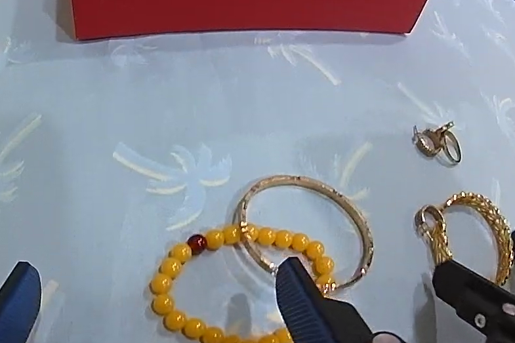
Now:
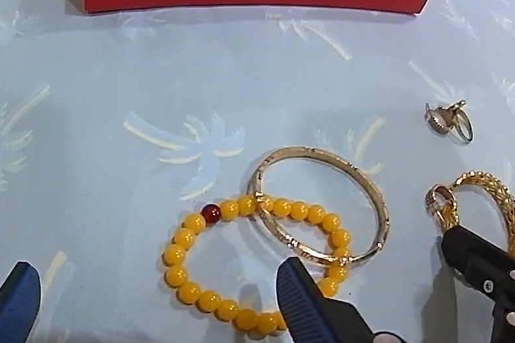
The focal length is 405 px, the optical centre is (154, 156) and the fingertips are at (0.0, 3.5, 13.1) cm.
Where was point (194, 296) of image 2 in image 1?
[180, 323]
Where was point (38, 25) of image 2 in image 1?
[29, 52]
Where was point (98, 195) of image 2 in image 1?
[87, 224]
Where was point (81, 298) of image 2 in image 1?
[72, 324]
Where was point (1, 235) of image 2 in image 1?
out of view
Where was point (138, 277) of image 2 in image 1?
[126, 304]
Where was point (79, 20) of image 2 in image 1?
[70, 48]
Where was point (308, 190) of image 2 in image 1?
[293, 218]
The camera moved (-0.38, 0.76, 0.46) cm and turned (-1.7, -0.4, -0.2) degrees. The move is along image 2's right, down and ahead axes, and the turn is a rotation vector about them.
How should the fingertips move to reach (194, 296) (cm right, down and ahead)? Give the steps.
In image 1: (180, 323)
Lens distortion: too large to triangulate
Estimated depth ≈ 13.2 cm
Right of the camera ≈ 1.4 cm
Down from the camera ≈ 4.8 cm
Offset = (right, down, depth) - fingertips = (1.4, 4.8, 13.2) - (0.0, 3.5, 13.1) = (1.4, 1.3, 0.1) cm
Would closing now pinch that exact spot? maybe
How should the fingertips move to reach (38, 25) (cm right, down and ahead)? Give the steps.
In image 1: (29, 52)
Lens distortion: too large to triangulate
Estimated depth ≈ 20.7 cm
Right of the camera ≈ -6.4 cm
Down from the camera ≈ -7.2 cm
Offset = (right, down, depth) - fingertips = (-6.4, -7.2, 20.7) - (0.0, 3.5, 13.1) = (-6.4, -10.7, 7.6) cm
Would closing now pinch that exact spot? no
